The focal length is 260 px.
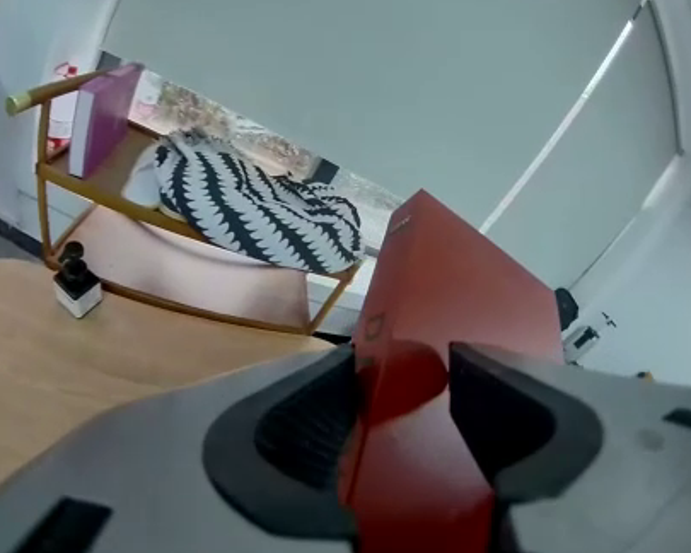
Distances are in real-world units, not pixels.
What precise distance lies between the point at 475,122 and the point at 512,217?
0.617 m

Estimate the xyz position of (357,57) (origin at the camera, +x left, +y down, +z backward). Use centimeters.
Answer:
(-0.8, -66.2, -61.4)

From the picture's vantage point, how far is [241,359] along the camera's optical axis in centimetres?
55.0

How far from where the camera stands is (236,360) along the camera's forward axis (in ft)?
1.772

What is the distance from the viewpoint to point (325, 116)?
2.430ft

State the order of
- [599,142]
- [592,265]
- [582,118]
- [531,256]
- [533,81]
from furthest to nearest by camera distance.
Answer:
[592,265] → [531,256] → [599,142] → [582,118] → [533,81]

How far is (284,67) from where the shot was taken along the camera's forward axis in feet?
2.035

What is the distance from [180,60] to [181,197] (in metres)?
0.578

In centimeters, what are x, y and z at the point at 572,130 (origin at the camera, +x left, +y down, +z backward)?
(-110.3, -68.3, -82.2)

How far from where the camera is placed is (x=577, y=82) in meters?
0.650

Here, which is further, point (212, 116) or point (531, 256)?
point (531, 256)

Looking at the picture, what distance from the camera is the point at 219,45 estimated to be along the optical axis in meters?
0.551

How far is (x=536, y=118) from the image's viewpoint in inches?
30.72

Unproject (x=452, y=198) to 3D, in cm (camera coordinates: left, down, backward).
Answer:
(-46.8, -33.4, -102.4)

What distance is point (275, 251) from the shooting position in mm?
439

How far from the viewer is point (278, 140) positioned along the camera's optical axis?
0.945 meters

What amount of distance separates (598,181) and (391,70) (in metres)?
1.525

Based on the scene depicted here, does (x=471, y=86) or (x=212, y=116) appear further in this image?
(x=212, y=116)

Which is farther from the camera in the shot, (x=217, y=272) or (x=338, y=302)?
(x=338, y=302)

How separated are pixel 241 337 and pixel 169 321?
154 mm

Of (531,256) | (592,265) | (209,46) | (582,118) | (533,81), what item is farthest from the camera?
(592,265)

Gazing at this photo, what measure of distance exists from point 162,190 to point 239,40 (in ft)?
1.778

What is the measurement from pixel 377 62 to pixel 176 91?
30.93 inches
